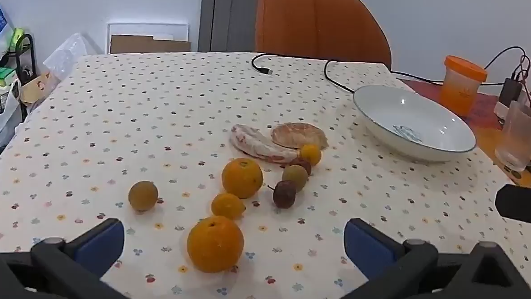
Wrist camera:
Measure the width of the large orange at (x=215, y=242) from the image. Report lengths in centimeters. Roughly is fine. 4 centimeters
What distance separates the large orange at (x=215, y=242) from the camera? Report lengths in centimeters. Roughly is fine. 23 centimeters
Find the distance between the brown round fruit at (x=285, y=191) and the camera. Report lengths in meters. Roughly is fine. 0.30 meters
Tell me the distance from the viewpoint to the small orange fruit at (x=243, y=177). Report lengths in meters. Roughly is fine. 0.30 meters
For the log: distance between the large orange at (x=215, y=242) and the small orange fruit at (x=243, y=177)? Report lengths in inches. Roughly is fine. 3 inches
